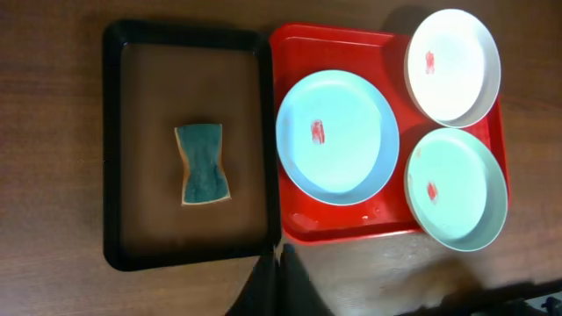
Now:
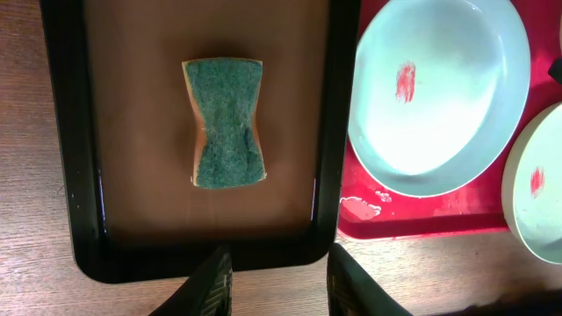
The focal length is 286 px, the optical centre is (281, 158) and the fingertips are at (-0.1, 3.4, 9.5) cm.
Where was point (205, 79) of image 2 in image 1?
[188, 136]
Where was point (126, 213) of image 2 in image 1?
[135, 231]
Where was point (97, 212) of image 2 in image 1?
[116, 231]
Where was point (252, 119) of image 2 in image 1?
[218, 158]
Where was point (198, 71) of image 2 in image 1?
[184, 131]
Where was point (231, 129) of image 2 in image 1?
[205, 165]
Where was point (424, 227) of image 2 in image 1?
[358, 232]
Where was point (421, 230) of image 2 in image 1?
[356, 234]
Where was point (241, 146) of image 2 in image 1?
[212, 174]
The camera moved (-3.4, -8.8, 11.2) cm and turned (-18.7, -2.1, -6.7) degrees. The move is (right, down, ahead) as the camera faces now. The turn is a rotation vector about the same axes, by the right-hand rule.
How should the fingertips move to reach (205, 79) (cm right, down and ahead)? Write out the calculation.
Match in image 1: (188, 136)
Lens distortion: small
Corrected for the turn = (188, 136) rotated by (18.7, 2.1, 6.7) degrees = (201, 26)
Disparity in y = 26 - 79 = -53 px
Pixels from centre = 26 - 158 = -132 px
Depth = (focal length * move down - pixels from centre * move ahead) / disparity = (286 * (-8.8) - (-132) * 11.2) / (-53) = (-2516.8 - (-1478.4)) / (-53) = -1038.4 / (-53) = 19.6 cm
Right of the camera = (x - centre x) * depth / focal length = (205 - 281) * 19.6 / 286 = -5.2 cm
Down from the camera = (y - centre y) * depth / focal length = (79 - 158) * 19.6 / 286 = -5.4 cm
Offset = (right, down, depth) - fingertips = (-5.2, -5.4, 19.6) - (-0.1, 3.4, 9.5) = (-5.1, -8.8, 10.1) cm
Would the fingertips close on that exact spot? no
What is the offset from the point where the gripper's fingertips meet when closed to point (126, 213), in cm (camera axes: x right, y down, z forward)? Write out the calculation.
Match in image 1: (135, 231)
Lens distortion: small
Corrected for the turn = (135, 231) rotated by (18.7, 2.1, 6.7) degrees = (149, 120)
Disparity in y = 120 - 213 = -93 px
Pixels from centre = 120 - 158 = -38 px
Depth = (focal length * move down - pixels from centre * move ahead) / disparity = (286 * (-8.8) - (-38) * 11.2) / (-93) = (-2516.8 - (-425.6)) / (-93) = -2091.2 / (-93) = 22.5 cm
Right of the camera = (x - centre x) * depth / focal length = (126 - 281) * 22.5 / 286 = -12.2 cm
Down from the camera = (y - centre y) * depth / focal length = (213 - 158) * 22.5 / 286 = 4.3 cm
Offset = (right, down, depth) - fingertips = (-12.2, 4.3, 22.5) - (-0.1, 3.4, 9.5) = (-12.1, 0.9, 13.0) cm
Would the fingertips close on that exact spot? no
